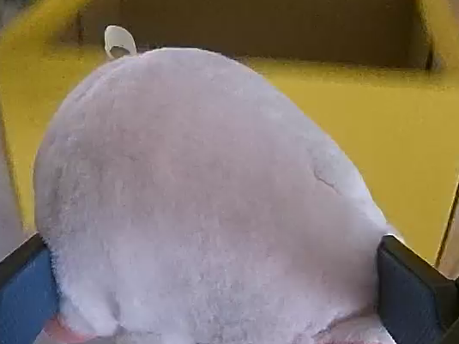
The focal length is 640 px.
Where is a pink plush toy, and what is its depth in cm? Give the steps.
Location: (209, 201)
Endpoints: (36, 158), (376, 281)
Apparent size = √((376 − 36)² + (281 − 158)²) = 362 px
Actual size ≈ 7.4 cm
Depth = focal length × actual size / apparent size = 640 × 7.4 / 362 = 13.1 cm
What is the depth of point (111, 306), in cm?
12.3
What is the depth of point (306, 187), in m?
0.123
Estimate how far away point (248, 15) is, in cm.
48.6
